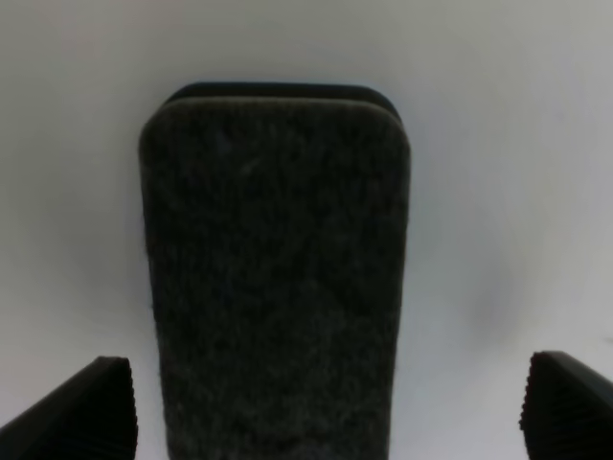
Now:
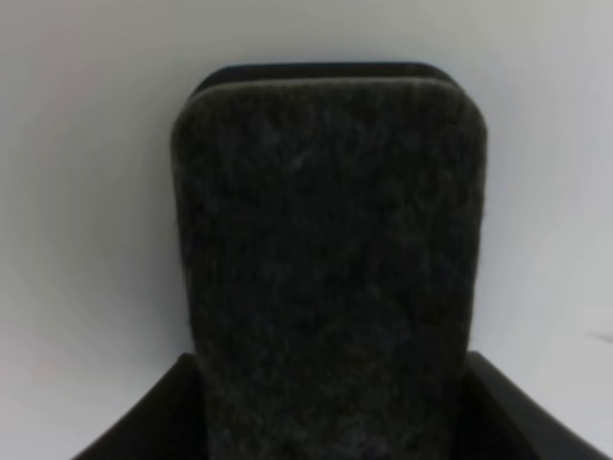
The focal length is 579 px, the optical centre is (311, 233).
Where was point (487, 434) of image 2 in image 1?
on the gripper
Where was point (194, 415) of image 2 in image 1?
on the gripper
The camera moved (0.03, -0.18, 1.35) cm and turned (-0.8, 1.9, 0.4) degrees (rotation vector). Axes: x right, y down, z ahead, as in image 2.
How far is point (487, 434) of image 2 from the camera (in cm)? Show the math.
Match in image 1: it moves with the camera, so can't triangulate
Depth ≈ 9.2 cm
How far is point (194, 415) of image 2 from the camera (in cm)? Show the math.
Match in image 1: it moves with the camera, so can't triangulate
Depth ≈ 10.0 cm
